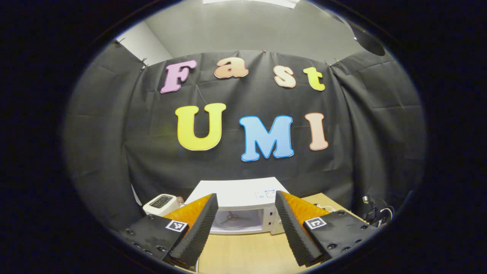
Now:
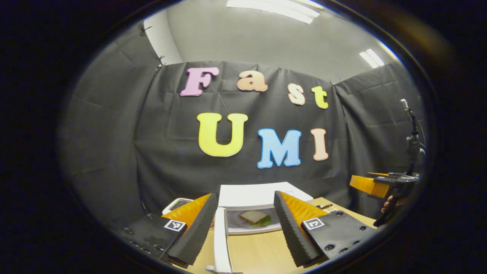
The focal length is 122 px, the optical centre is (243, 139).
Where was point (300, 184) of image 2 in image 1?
[293, 179]
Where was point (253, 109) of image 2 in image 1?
[233, 97]
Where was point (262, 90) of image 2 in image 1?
[242, 75]
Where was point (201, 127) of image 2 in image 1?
[179, 121]
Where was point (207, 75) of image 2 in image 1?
[185, 69]
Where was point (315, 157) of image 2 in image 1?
[311, 147]
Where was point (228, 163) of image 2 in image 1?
[209, 157]
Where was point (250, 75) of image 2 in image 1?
[229, 62]
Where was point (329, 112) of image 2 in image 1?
[327, 95]
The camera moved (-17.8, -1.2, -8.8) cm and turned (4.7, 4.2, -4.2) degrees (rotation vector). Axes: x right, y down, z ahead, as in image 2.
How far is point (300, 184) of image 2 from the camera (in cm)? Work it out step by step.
Same point in image 1: (293, 179)
Lens distortion: too large to triangulate
Depth ≈ 83.5 cm
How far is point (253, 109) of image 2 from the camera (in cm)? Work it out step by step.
Same point in image 1: (233, 97)
Lens distortion: too large to triangulate
Depth ≈ 87.4 cm
